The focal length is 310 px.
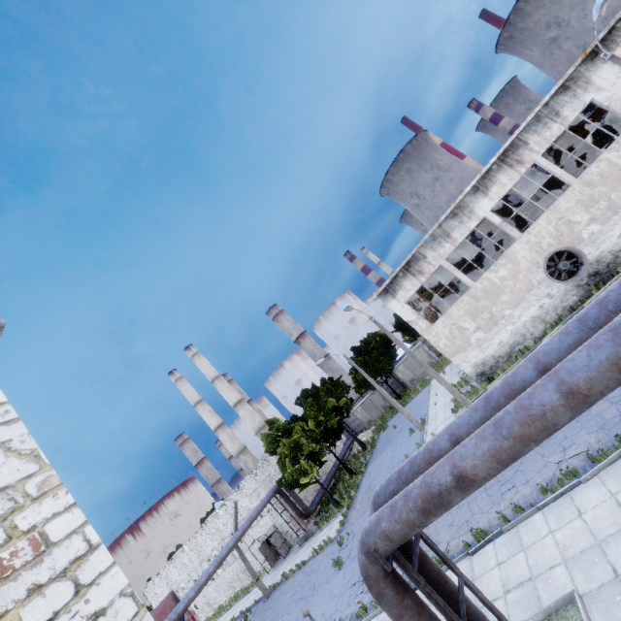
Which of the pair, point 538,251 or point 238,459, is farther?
point 238,459

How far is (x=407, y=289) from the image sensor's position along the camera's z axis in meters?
23.2

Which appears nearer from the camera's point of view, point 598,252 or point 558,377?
point 558,377

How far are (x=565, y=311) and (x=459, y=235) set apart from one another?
8.07 m

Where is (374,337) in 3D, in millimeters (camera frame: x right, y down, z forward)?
(10292, 4321, 50281)

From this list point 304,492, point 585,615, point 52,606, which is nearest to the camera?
point 52,606

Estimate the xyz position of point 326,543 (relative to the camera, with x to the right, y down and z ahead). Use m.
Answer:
(1.20, 17.47, 23.25)

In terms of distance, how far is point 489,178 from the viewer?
67.4ft

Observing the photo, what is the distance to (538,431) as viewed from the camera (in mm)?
4102

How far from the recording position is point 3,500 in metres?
3.03

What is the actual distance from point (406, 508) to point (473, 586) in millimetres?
2751

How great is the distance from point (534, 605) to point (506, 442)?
7.54 metres

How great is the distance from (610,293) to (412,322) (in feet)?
62.2

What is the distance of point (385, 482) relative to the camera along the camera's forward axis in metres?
6.23

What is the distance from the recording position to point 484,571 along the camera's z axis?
1003 cm

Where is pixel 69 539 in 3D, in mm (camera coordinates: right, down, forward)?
(-2406, 2289, 3098)

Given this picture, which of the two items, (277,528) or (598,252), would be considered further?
(277,528)

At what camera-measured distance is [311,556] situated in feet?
79.0

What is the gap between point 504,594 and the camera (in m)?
8.91

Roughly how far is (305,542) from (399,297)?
2351cm

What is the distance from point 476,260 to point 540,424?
141ft

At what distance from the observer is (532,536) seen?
9.61 meters

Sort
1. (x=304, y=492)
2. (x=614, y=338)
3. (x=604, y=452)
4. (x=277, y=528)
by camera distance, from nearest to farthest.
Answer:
(x=614, y=338), (x=604, y=452), (x=277, y=528), (x=304, y=492)
